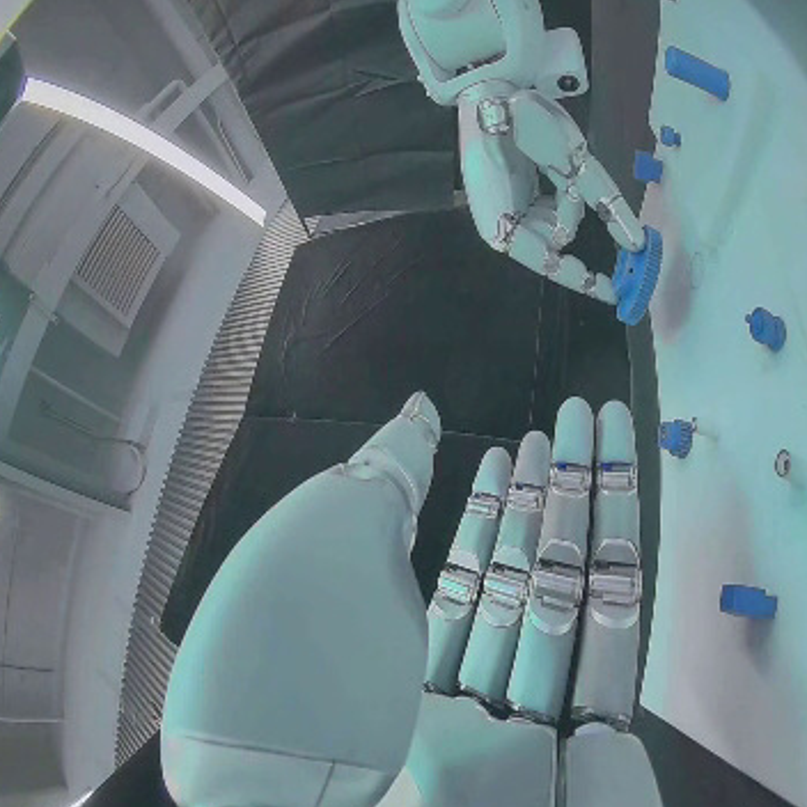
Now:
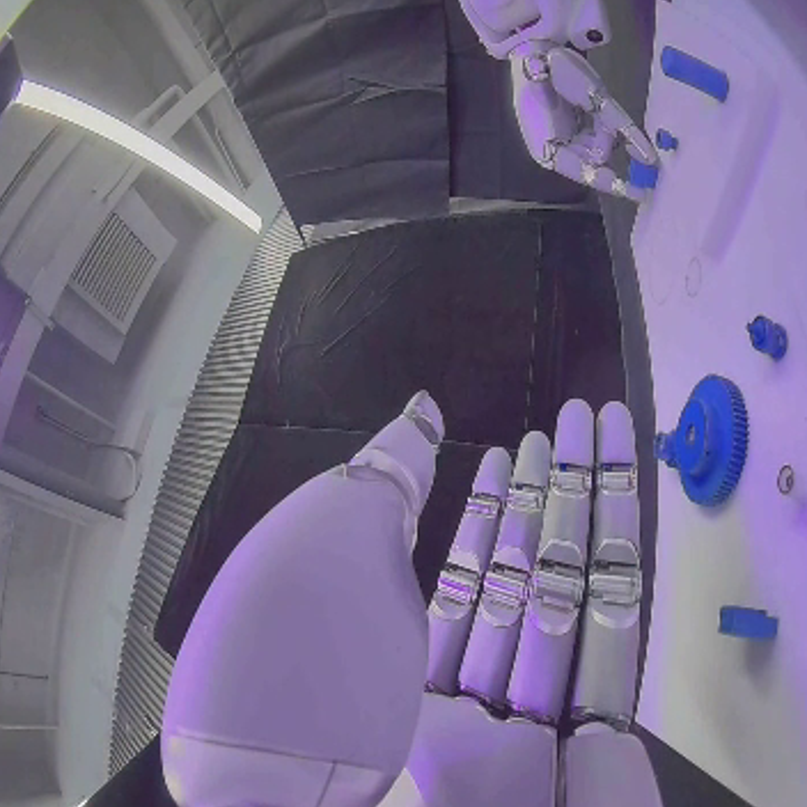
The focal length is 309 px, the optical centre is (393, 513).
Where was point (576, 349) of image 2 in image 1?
[580, 343]
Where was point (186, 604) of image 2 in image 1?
[192, 595]
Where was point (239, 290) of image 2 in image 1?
[243, 283]
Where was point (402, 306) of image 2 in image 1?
[407, 298]
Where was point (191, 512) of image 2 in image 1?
[197, 503]
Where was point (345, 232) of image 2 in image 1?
[349, 224]
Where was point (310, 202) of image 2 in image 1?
[314, 195]
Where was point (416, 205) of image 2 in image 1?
[420, 198]
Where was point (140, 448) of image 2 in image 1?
[145, 441]
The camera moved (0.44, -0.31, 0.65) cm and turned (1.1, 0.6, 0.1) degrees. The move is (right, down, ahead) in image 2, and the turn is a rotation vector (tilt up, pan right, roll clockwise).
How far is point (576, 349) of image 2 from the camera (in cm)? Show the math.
In image 1: (580, 343)
Lens distortion: too large to triangulate
Estimated depth ≈ 66.0 cm
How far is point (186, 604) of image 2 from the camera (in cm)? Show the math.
In image 1: (192, 595)
Lens distortion: too large to triangulate
Estimated depth ≈ 90.4 cm
